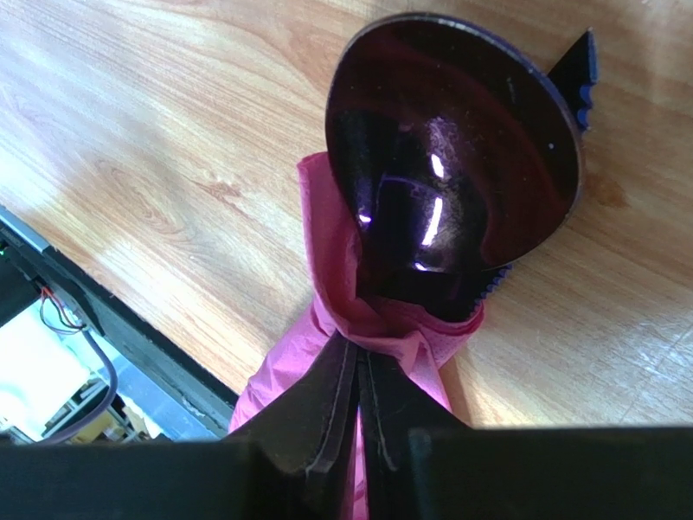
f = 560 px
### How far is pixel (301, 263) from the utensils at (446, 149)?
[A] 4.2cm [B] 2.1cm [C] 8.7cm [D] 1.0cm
C

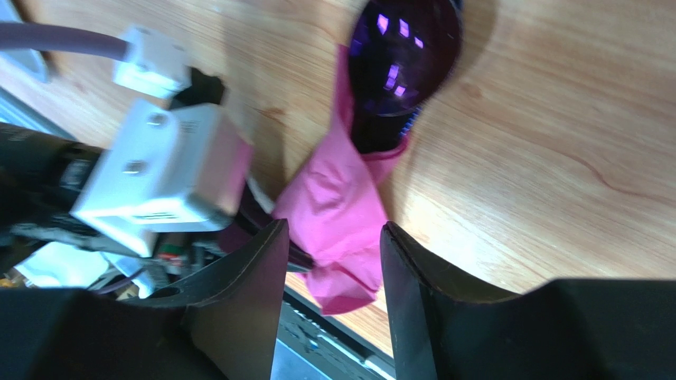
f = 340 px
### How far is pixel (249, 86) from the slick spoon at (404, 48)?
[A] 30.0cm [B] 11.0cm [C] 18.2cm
B

